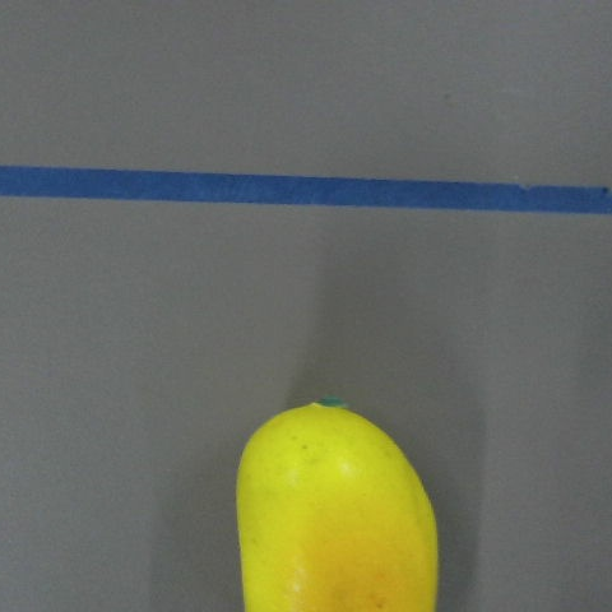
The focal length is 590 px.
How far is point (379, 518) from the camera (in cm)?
16.2
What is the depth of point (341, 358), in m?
0.211
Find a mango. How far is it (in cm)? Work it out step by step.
Position in the image: (371, 547)
Edge pixels: (237, 504), (431, 504)
Span in pixels = 431 - 237 = 194 px
Actual span ≈ 5.7 cm
Distance = focal length × actual span / span in pixels = 590 × 5.7 / 194 = 17.3 cm
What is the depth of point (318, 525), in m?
0.160
